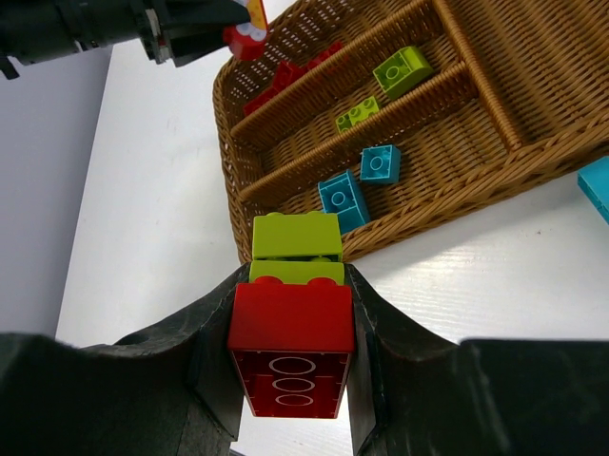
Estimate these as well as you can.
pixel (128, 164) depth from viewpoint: 688 mm
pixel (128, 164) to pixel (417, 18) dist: 564 mm
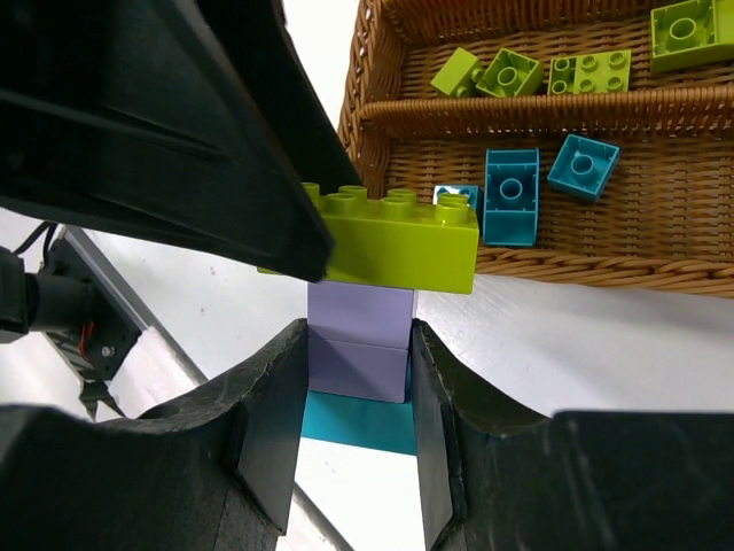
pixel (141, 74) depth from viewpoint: 92 mm
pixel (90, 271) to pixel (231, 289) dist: 206 mm
